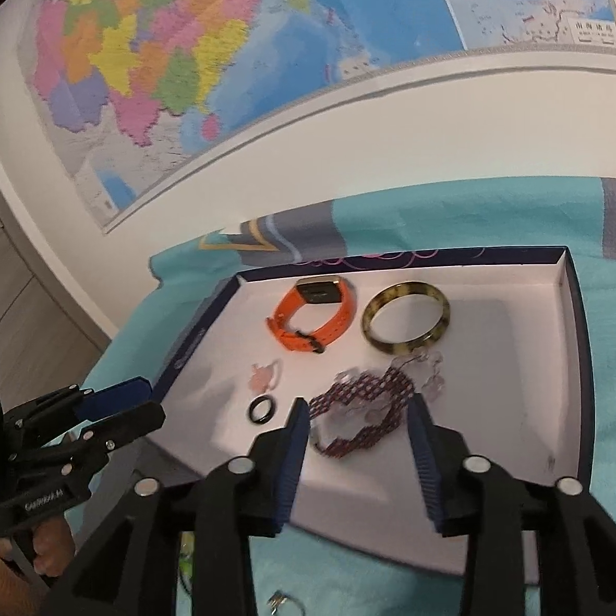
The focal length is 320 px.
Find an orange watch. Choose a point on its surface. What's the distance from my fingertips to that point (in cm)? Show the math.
Where the fingertips would meet: pixel (359, 414), depth: about 12.9 cm
Orange watch: pixel (312, 289), depth: about 25.4 cm
Ahead = object depth - fingertip depth = 25.4 - 12.9 = 12.5 cm
Right of the fingertips: about -3.6 cm
Down from the fingertips: about -6.6 cm
Total distance = sqrt(ahead^2 + right^2 + down^2) = sqrt(12.5^2 + (-3.6)^2 + (-6.6)^2) = 14.6 cm
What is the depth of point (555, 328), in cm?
16.7
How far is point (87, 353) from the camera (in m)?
1.052
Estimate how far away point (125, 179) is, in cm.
39.7
